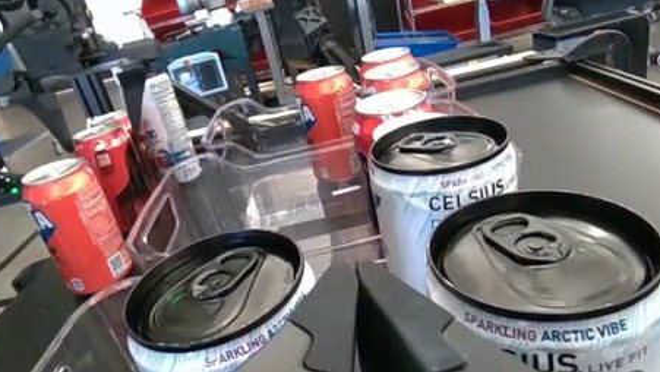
[request] Find out if the spot at (97, 189) is farther than 20 centimeters from the camera
Return a boolean.
[reply] true
[request] Find out if the spot at (116, 330) is farther than 10 centimeters from the camera
Return a boolean.
[reply] true
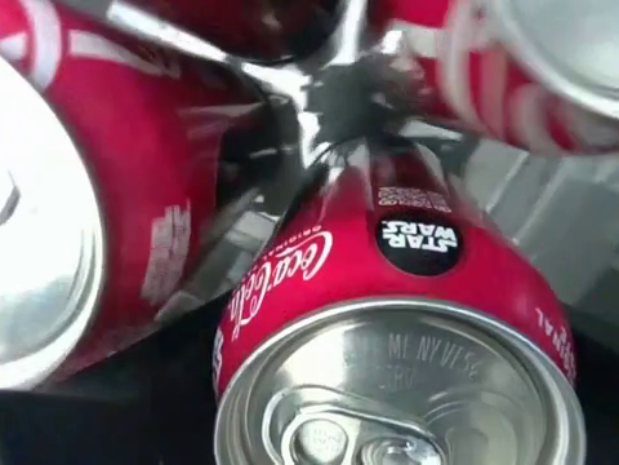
[request] Find out if the spot at (167, 413) is farther than 3 centimeters from the camera
Return a boolean.
[reply] true
[request] Find out if the spot at (186, 327) is farther than 11 centimeters from the camera
Return a boolean.
[reply] false
